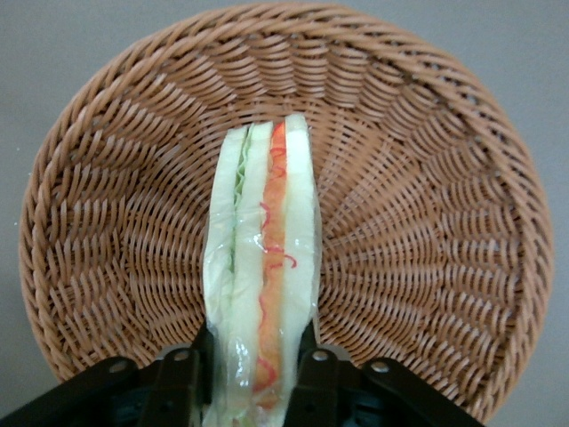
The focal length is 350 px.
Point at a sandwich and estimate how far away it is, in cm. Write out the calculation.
Location: (264, 285)
Opposite edges: (203, 270), (318, 270)
Apparent size = 318 - 203 = 115 px
Real size ≈ 5.0 cm
Distance = focal length * real size / apparent size = 350 * 5.0 / 115 = 15.2 cm
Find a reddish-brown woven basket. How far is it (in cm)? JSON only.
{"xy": [427, 231], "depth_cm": 22.4}
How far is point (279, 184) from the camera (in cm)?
16.3
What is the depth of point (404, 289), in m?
0.231
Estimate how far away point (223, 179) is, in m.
0.167
